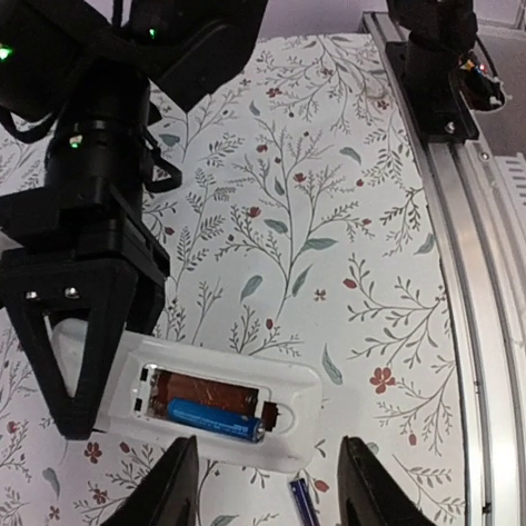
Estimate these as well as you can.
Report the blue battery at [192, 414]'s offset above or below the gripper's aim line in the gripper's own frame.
Down: 0.032 m.

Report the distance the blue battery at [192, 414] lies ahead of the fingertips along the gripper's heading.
About 0.044 m.

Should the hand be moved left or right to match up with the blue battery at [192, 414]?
Left.

